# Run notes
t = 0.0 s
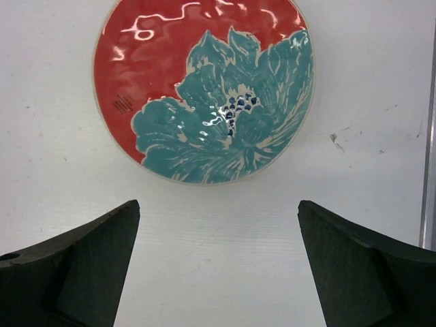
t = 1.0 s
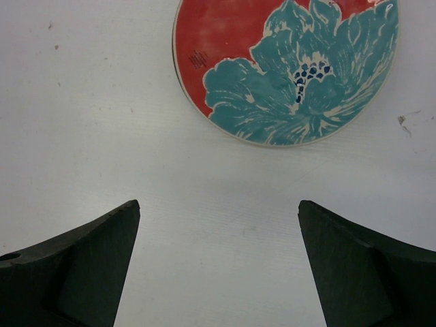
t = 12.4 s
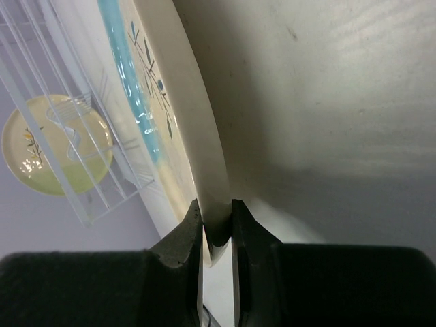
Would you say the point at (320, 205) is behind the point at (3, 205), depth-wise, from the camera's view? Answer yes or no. no
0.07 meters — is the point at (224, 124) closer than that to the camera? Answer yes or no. no
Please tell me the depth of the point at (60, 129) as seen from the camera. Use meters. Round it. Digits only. 0.55
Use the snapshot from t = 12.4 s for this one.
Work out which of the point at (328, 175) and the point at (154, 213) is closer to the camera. point at (328, 175)
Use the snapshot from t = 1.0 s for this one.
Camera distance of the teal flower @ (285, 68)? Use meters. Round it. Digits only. 0.27
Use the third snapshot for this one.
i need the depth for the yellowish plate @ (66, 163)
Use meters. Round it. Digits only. 0.56
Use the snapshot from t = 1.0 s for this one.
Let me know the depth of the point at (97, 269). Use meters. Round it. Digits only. 0.10
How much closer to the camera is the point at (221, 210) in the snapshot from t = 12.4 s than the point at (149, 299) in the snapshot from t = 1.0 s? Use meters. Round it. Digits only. 0.23
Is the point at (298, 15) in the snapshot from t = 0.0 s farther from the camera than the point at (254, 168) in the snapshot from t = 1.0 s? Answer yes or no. no
